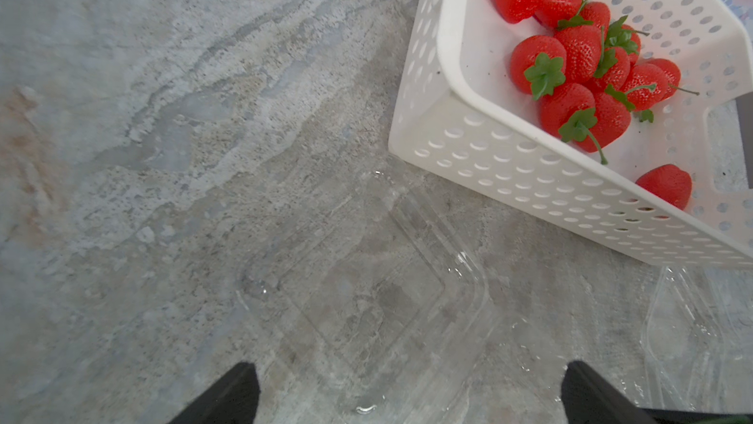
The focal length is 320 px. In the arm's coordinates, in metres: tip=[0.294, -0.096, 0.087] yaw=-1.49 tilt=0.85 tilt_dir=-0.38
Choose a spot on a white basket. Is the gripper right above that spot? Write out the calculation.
White basket: at (465, 130)
Going straight down, the gripper lands at: (344, 339)
Gap right in the picture ≈ 0.030 m
Gap up in the picture ≈ 0.082 m
Picture right, in the arm's axes = (cos(yaw), sin(yaw)) = (cos(-1.49), sin(-1.49)) = (0.081, -0.997)
Picture up, in the arm's axes = (-sin(yaw), cos(yaw)) = (0.997, 0.081)
Move = gap right × picture right + gap up × picture up = 0.030 × (0.081, -0.997) + 0.082 × (0.997, 0.081) = (0.084, -0.023) m
New position = tip + move = (0.294, -0.096) + (0.084, -0.023) = (0.378, -0.119) m
Length of the move = √(0.084² + (-0.023)²) = 0.087 m
Lined up (within 0.02 m)? 0.087 ≥ 0.02, so no
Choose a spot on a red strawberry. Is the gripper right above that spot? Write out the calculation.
Red strawberry: at (667, 180)
Going straight down, the gripper lands at: (344, 339)
Gap right in the picture ≈ 0.268 m
Gap up in the picture ≈ 0.105 m
Picture right, in the arm's axes = (cos(yaw), sin(yaw)) = (cos(-1.49), sin(-1.49)) = (0.081, -0.997)
Picture up, in the arm's axes = (-sin(yaw), cos(yaw)) = (0.997, 0.081)
Move = gap right × picture right + gap up × picture up = 0.268 × (0.081, -0.997) + 0.105 × (0.997, 0.081) = (0.126, -0.259) m
New position = tip + move = (0.294, -0.096) + (0.126, -0.259) = (0.420, -0.355) m
Length of the move = √(0.126² + (-0.259)²) = 0.288 m
Lined up (within 0.02 m)? 0.288 ≥ 0.02, so no
